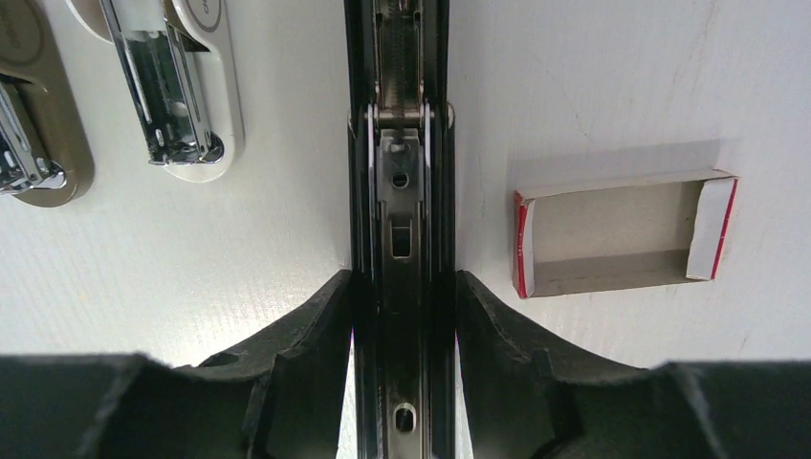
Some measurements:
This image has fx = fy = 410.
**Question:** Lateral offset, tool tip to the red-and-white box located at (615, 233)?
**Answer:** Centering the tool tip on the red-and-white box located at (615, 233) calls for a sideways translation of 2.9 in right.

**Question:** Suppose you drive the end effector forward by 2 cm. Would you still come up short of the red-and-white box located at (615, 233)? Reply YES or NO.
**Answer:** NO

